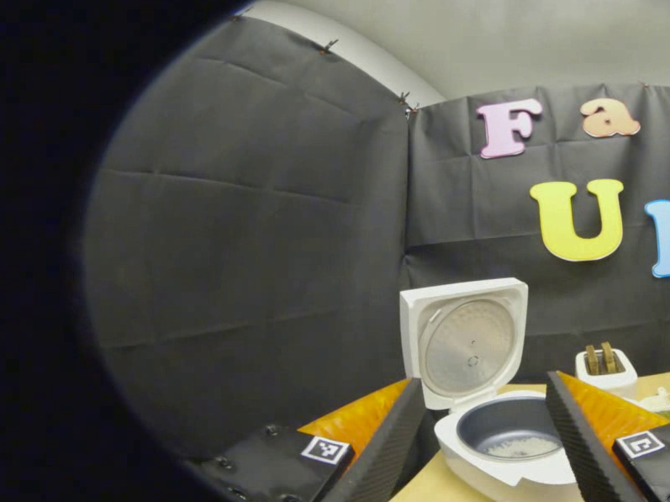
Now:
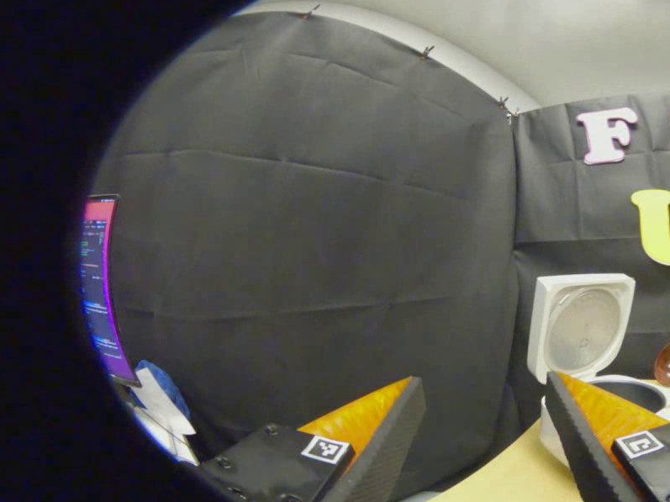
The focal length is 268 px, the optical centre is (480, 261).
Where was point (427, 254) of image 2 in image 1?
[304, 265]
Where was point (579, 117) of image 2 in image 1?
[480, 110]
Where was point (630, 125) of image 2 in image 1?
[533, 116]
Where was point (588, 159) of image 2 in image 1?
[485, 153]
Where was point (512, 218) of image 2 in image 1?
[402, 220]
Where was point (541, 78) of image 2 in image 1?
[452, 72]
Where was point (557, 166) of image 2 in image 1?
[451, 162]
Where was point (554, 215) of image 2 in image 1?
[447, 214]
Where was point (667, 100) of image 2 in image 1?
[578, 90]
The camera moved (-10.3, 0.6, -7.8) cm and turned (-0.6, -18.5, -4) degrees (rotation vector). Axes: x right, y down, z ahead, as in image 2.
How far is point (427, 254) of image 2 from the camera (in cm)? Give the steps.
Same point in image 1: (304, 265)
Lens distortion: too large to triangulate
Depth ≈ 87.9 cm
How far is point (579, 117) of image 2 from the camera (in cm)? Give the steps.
Same point in image 1: (480, 110)
Lens distortion: too large to triangulate
Depth ≈ 110.9 cm
